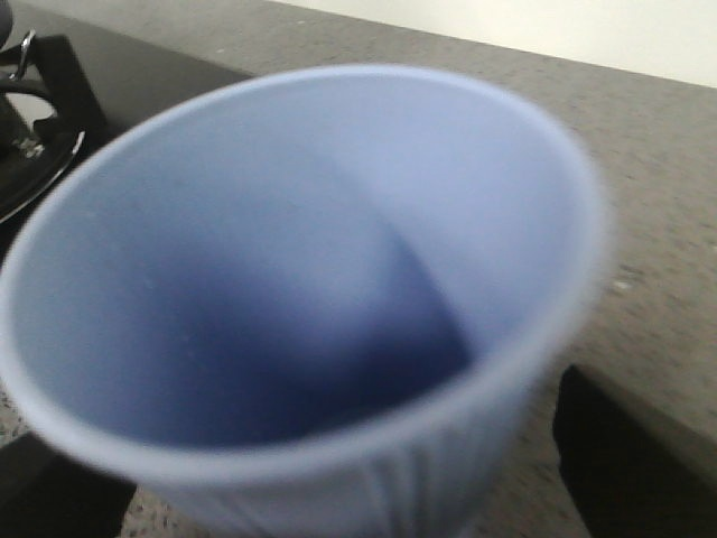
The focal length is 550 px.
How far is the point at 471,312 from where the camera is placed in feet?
0.374

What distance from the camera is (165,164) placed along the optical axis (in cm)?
9.2

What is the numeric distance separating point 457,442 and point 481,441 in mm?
16

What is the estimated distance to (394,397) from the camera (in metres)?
0.151

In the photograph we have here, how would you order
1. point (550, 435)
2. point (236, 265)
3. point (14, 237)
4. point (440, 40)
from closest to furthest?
point (236, 265)
point (550, 435)
point (14, 237)
point (440, 40)

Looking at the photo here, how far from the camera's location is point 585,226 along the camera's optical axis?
0.077m

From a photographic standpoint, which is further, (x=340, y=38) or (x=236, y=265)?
(x=340, y=38)

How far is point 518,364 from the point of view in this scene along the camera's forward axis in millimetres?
66

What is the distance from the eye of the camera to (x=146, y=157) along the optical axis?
0.294 ft

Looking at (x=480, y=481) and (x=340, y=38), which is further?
(x=340, y=38)

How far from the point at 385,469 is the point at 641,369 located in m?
0.142

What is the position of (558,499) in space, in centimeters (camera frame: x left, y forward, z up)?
(-5.2, 14.9, -6.5)

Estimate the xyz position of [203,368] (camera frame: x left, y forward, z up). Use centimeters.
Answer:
(3.2, 10.9, -2.2)

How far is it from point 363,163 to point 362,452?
64 millimetres

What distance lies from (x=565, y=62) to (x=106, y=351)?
0.309 meters

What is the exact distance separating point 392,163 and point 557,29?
0.849 feet

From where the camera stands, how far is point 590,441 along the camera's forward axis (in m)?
0.093

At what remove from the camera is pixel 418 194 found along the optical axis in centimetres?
10.8

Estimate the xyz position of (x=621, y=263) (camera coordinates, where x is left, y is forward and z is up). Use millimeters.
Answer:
(-98, 210, -2)

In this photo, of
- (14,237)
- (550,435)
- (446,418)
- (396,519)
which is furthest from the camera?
(14,237)

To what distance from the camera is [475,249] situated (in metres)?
0.104

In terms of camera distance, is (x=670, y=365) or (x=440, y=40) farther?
(x=440, y=40)
